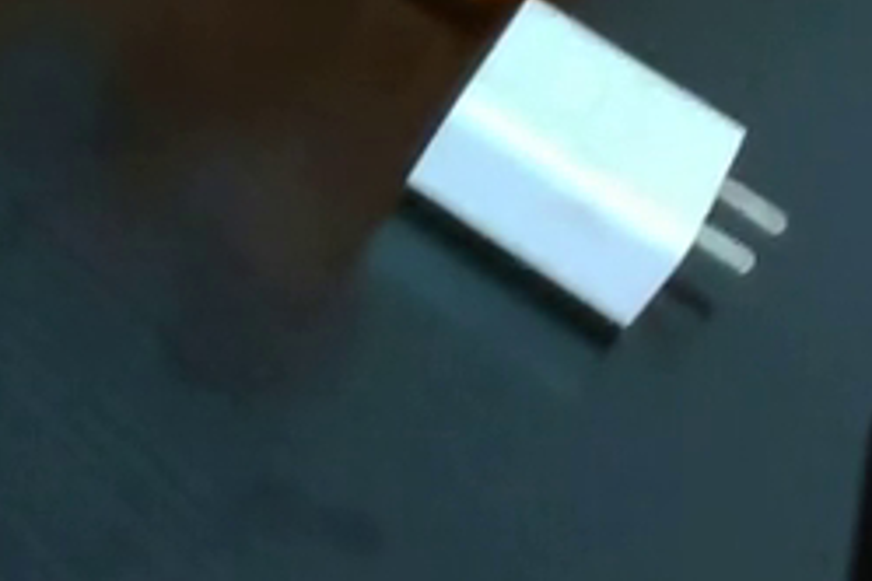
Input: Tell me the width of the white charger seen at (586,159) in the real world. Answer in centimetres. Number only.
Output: 5.0
